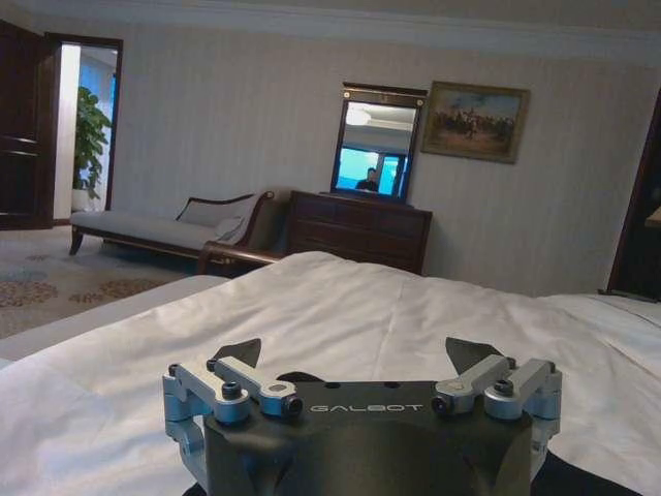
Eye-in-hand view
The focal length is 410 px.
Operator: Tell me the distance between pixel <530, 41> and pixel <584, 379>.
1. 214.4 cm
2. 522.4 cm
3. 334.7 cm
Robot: 3. 334.7 cm
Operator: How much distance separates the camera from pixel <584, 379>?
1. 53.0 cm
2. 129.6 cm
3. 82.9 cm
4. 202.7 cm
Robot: 3. 82.9 cm
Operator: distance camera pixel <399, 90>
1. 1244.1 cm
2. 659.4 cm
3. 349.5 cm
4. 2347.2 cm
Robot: 3. 349.5 cm
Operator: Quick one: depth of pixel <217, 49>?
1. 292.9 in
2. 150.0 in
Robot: 2. 150.0 in
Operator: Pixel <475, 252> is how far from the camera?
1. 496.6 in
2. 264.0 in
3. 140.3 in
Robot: 3. 140.3 in
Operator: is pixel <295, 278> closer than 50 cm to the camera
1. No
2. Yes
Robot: 1. No
